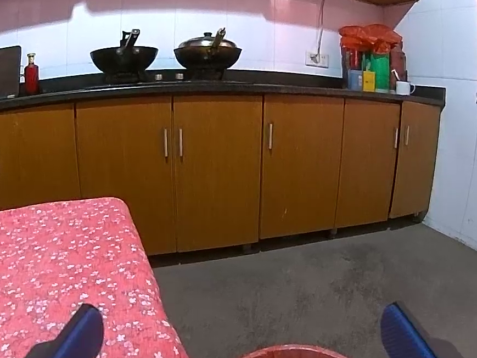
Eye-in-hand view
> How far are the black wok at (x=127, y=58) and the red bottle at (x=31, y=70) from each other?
about 60.2 centimetres
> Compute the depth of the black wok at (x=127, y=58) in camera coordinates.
about 127.8 centimetres
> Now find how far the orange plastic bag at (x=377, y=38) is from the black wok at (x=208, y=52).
about 113.1 centimetres
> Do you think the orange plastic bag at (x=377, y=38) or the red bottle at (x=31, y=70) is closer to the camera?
the red bottle
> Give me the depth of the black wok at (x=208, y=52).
about 138.8 centimetres
